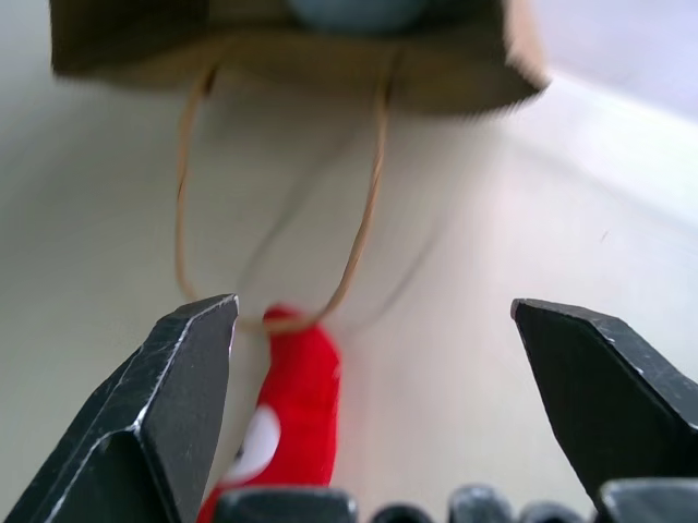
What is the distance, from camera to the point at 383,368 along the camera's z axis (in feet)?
0.516

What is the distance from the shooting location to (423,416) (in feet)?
0.485

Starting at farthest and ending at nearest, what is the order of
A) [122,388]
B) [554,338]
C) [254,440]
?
[254,440], [554,338], [122,388]

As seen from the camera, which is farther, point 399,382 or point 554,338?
point 399,382

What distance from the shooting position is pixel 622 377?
0.067 meters

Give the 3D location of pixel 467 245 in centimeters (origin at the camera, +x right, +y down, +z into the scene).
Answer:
(5.1, -0.6, 17.5)

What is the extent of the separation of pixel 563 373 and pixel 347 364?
8.7cm

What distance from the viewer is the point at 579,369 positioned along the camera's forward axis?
0.254 feet

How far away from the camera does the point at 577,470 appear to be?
0.076 metres

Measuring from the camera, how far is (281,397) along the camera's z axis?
0.152 meters

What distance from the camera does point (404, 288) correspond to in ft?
0.561

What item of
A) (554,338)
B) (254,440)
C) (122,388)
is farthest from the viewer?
(254,440)

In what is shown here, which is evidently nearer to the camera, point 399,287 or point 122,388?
point 122,388

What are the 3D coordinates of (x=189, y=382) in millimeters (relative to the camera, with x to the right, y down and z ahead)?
(-25, 20, 70)

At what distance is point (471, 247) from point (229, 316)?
111 millimetres

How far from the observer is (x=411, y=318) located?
16.5cm

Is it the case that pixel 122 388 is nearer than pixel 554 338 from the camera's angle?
Yes

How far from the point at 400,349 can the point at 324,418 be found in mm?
37

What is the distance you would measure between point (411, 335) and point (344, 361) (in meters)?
0.027

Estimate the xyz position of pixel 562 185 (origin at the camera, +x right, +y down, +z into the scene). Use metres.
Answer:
(0.093, -0.032, 0.181)

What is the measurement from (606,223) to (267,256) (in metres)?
0.140

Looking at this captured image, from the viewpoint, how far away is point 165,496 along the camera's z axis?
6.0 centimetres

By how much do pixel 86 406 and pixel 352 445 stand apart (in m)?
0.103
